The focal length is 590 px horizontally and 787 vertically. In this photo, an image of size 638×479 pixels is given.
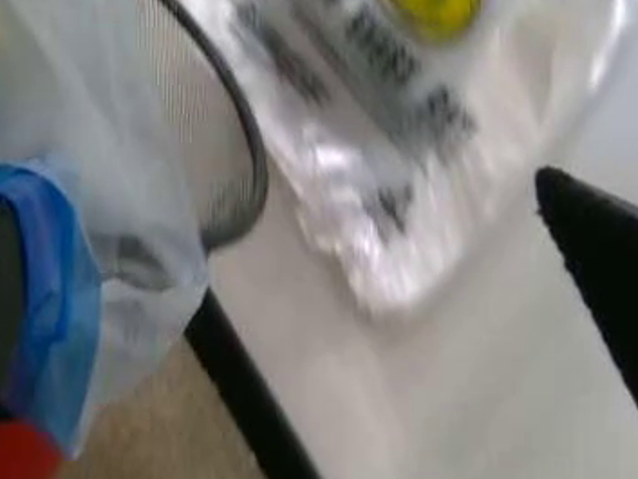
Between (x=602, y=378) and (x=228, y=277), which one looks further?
(x=228, y=277)

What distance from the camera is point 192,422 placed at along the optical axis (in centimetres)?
57.9

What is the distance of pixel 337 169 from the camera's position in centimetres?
51.7

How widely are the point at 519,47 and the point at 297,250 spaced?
0.24 m

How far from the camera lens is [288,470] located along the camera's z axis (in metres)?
0.59

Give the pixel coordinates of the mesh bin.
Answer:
(210, 145)

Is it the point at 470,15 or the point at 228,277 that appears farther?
the point at 228,277

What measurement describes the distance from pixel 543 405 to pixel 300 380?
0.21 m

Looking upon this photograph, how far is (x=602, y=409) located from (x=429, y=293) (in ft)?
0.49

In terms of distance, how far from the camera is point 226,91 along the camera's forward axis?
1.178 feet

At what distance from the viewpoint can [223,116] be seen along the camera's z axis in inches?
13.95

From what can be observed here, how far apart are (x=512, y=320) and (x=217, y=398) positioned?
0.29 metres

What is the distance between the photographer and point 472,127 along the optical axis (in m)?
0.46

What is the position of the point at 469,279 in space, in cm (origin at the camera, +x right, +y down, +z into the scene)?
(12.3, 2.4, 51.5)

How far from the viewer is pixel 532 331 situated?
501mm

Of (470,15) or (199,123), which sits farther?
(470,15)

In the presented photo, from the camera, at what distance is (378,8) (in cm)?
48.7

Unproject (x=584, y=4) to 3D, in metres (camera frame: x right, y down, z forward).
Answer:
(0.170, -0.115, 0.399)
